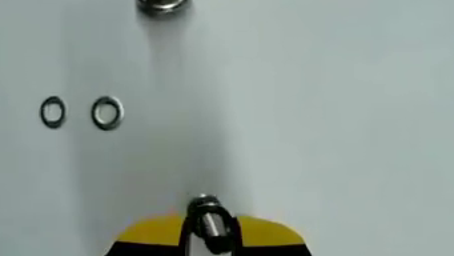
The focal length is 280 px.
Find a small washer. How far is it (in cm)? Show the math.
Location: (101, 102)
Edge pixels: (107, 96), (107, 130)
Size in the image = 130 - 96 = 34 px
Real size ≈ 1.9 cm
Depth = focal length × real size / size in the image = 280 × 1.9 / 34 = 15.6 cm
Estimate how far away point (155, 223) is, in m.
0.092
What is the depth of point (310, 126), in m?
0.161
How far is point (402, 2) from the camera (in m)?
0.188
